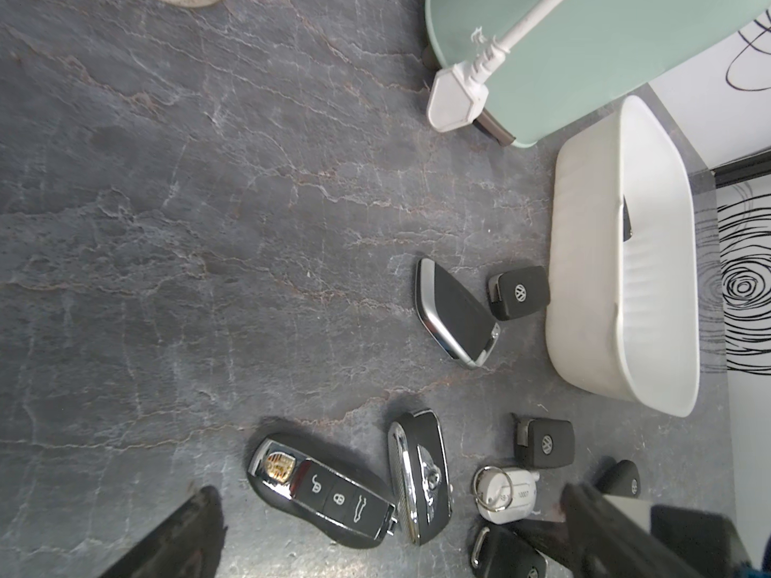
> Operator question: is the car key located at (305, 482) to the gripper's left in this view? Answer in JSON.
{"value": true}
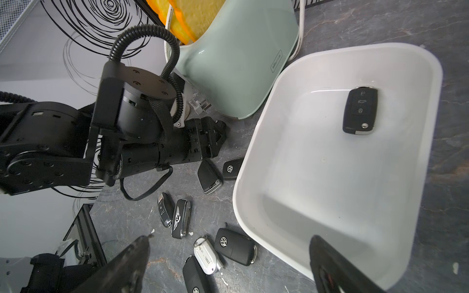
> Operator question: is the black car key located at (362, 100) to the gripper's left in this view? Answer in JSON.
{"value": false}
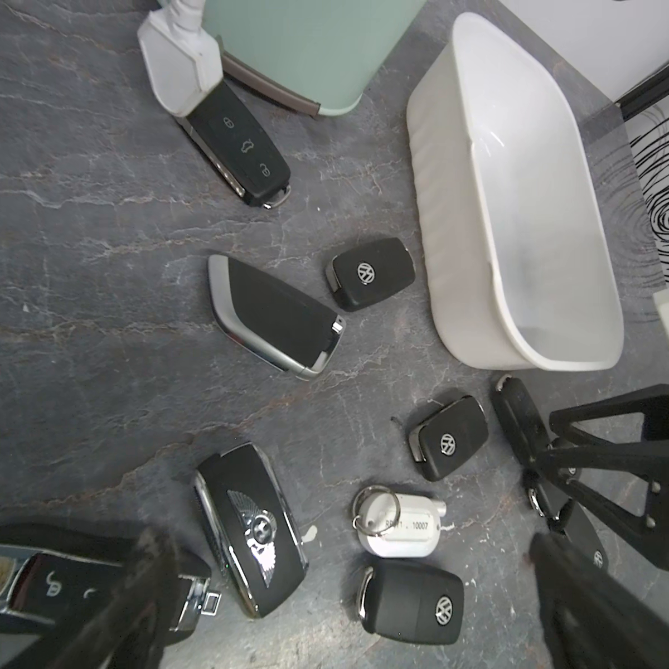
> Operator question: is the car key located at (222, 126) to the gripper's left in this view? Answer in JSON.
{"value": true}
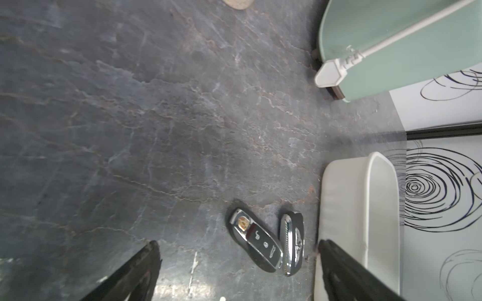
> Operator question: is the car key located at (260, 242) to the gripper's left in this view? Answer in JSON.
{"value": false}
